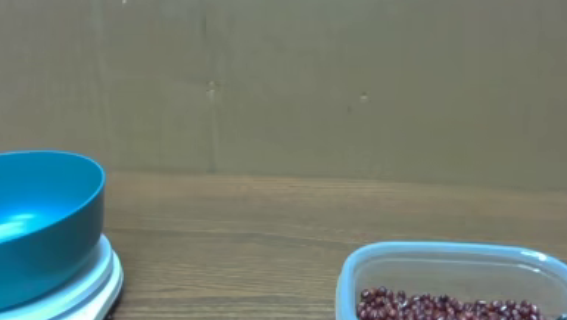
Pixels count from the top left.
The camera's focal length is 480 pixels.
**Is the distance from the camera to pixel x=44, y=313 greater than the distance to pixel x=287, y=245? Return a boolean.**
false

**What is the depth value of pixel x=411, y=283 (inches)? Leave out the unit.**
13.4

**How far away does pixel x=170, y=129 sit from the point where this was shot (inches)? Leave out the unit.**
25.2

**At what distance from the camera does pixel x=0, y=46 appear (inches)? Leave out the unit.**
24.9

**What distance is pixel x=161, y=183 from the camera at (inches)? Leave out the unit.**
24.5

